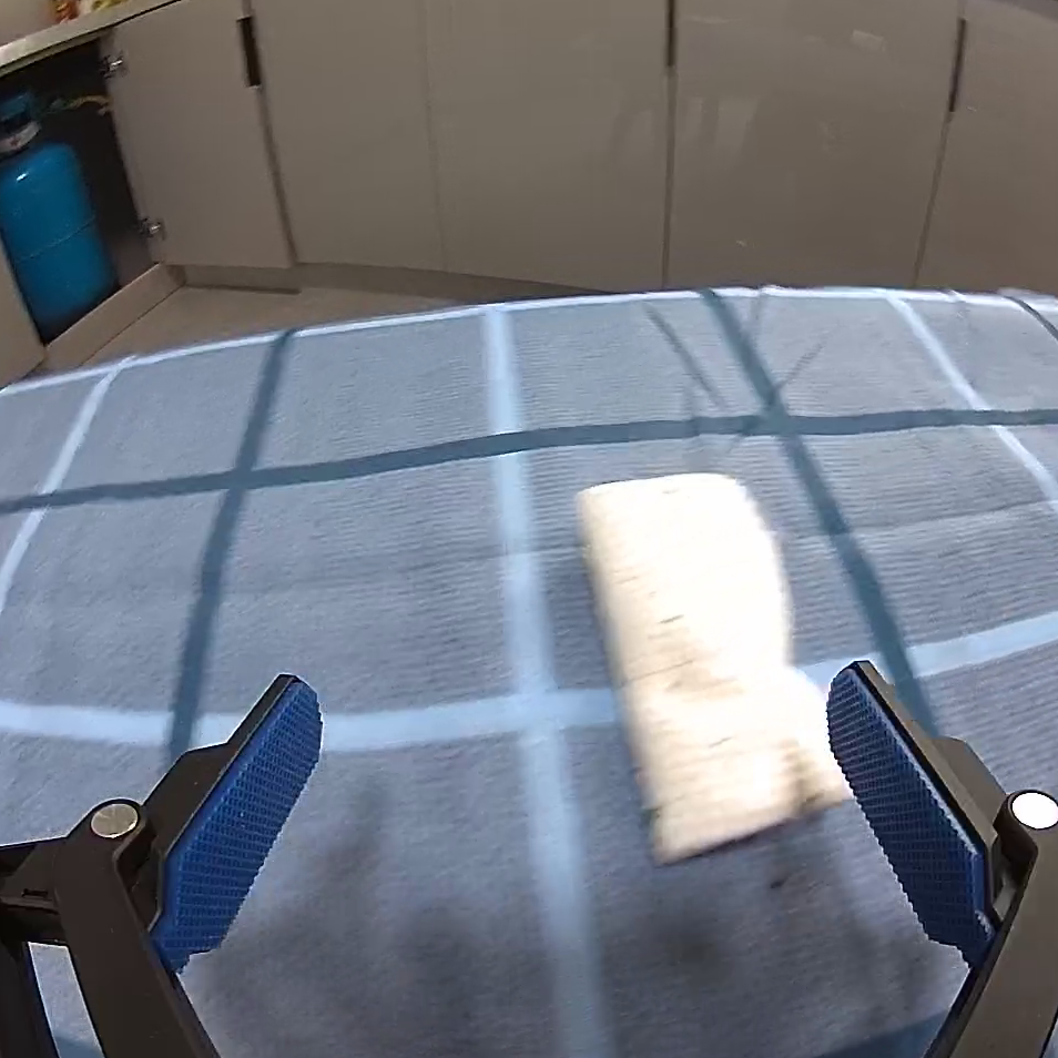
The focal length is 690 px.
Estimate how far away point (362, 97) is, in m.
1.060
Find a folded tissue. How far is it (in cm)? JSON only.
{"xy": [698, 661], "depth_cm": 15.7}
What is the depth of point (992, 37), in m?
0.676
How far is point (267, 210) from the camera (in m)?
1.285
